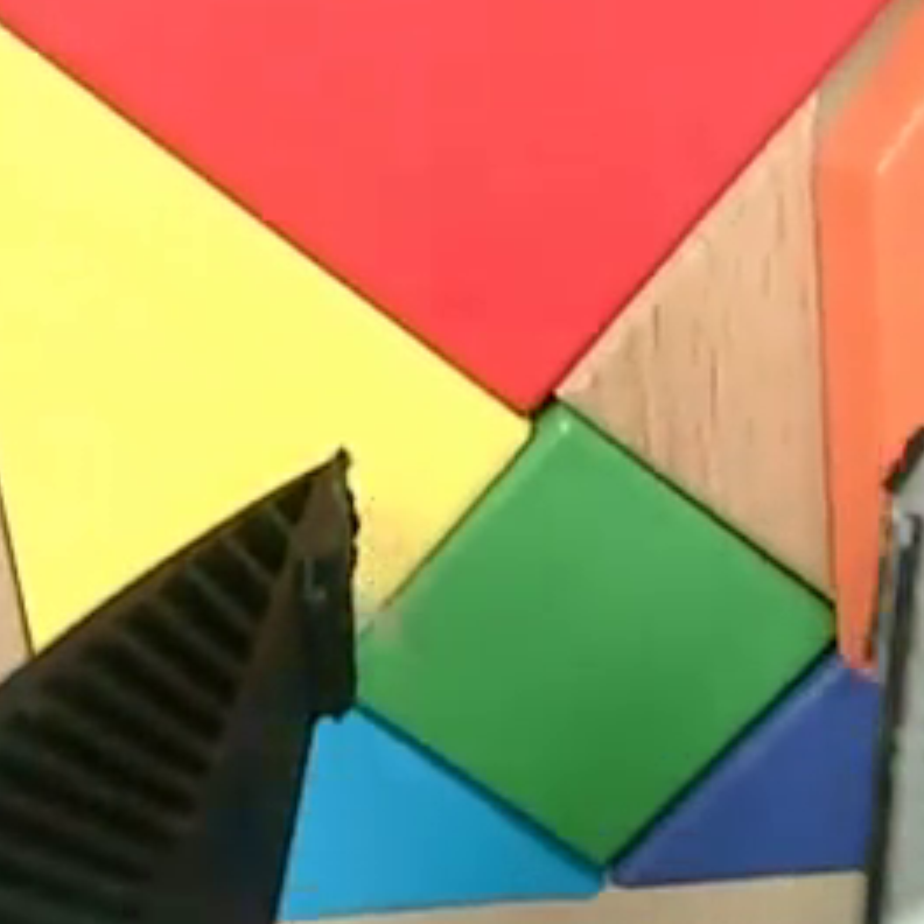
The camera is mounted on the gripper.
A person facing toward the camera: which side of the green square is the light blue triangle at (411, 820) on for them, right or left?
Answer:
Right
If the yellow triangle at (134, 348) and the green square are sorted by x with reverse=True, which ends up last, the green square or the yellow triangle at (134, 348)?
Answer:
The yellow triangle
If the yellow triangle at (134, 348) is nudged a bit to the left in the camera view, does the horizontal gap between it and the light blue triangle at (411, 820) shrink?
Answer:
No
